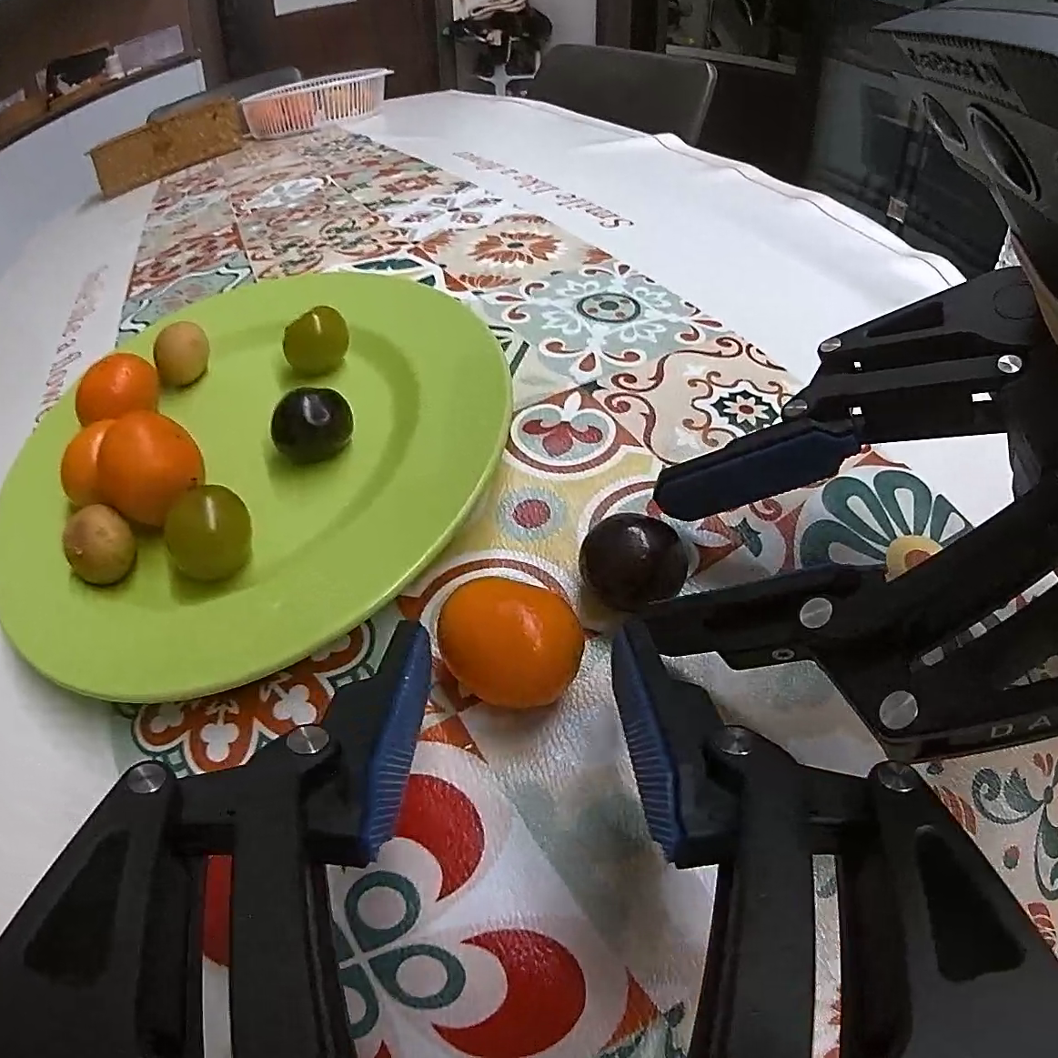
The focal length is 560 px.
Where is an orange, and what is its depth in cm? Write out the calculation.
Position in the image: (514, 640)
Edges: (437, 626), (579, 661)
Apparent size = √((579 − 437)² + (661 − 626)²) = 146 px
True size ≈ 3.3 cm
Depth = focal length × true size ÷ apparent size = 560 × 3.3 ÷ 146 = 12.7 cm
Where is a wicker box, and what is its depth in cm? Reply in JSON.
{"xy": [160, 148], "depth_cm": 62.0}
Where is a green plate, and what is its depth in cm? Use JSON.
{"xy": [347, 529], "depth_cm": 15.9}
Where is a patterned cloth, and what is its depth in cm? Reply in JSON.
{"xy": [524, 920], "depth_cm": 9.8}
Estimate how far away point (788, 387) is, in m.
0.222
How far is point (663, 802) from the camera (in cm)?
7.2
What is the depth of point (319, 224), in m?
0.368
